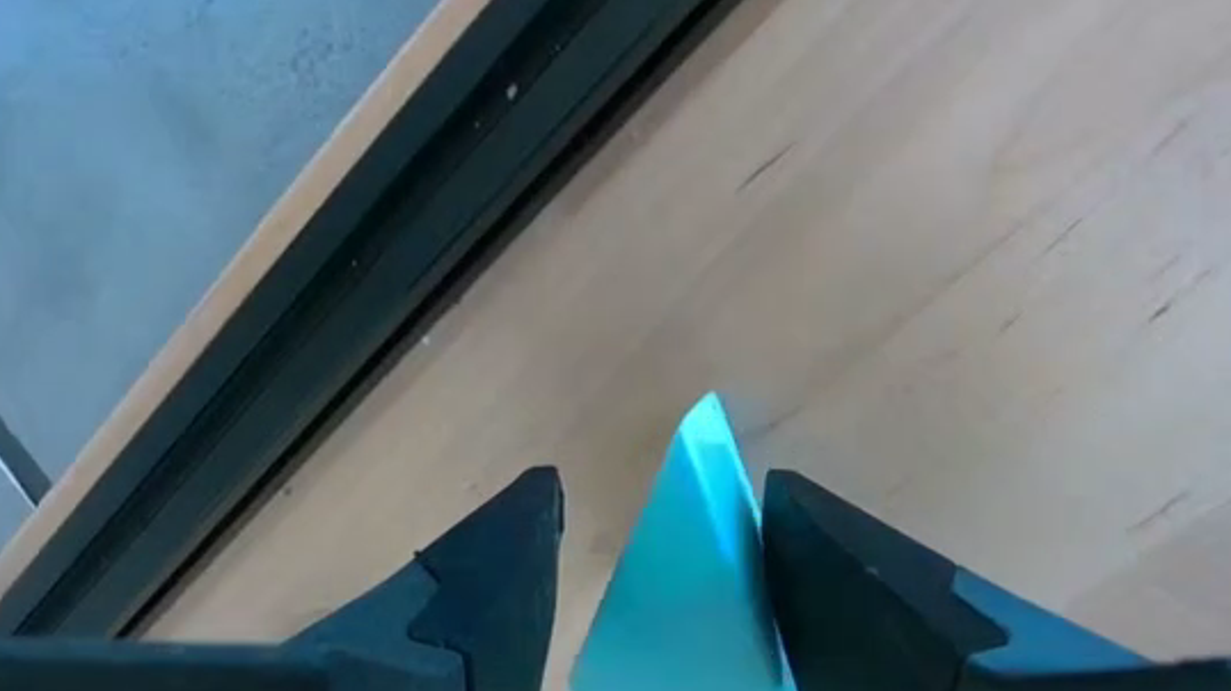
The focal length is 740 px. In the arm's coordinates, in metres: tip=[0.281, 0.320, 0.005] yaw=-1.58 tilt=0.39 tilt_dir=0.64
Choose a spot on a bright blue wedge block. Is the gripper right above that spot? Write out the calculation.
Bright blue wedge block: at (669, 577)
Spot straight below the gripper: (662, 507)
Error right in the picture ≈ 0.003 m
Error up in the picture ≈ -0.008 m
Picture right, in the arm's axes = (cos(yaw), sin(yaw)) = (cos(-1.58), sin(-1.58)) = (-0.009, -1.000)
Picture up, in the arm's axes = (-sin(yaw), cos(yaw)) = (1.000, -0.009)
Move = error right × picture right + error up × picture up = 0.003 × (-0.009, -1.000) + (-0.008) × (1.000, -0.009) = (-0.008, -0.003) m
Target = tip + move = (0.281, 0.320) + (-0.008, -0.003) = (0.273, 0.317) m
Length of the move = √((-0.008)² + (-0.003)²) = 0.009 m
Lined up (within 0.02 m)? 0.009 < 0.02, so yes
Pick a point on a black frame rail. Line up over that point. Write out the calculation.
Black frame rail: at (426, 211)
Spot straight below the gripper: (662, 507)
Error right in the picture ≈ -0.033 m
Error up in the picture ≈ 0.043 m
Picture right, in the arm's axes = (cos(yaw), sin(yaw)) = (cos(-1.58), sin(-1.58)) = (-0.009, -1.000)
Picture up, in the arm's axes = (-sin(yaw), cos(yaw)) = (1.000, -0.009)
Move = error right × picture right + error up × picture up = -0.033 × (-0.009, -1.000) + 0.043 × (1.000, -0.009) = (0.043, 0.033) m
Target = tip + move = (0.281, 0.320) + (0.043, 0.033) = (0.324, 0.353) m
Length of the move = √(0.043² + 0.033²) = 0.054 m
Already lined up (within 0.02 m)? 0.054 ≥ 0.02, so no
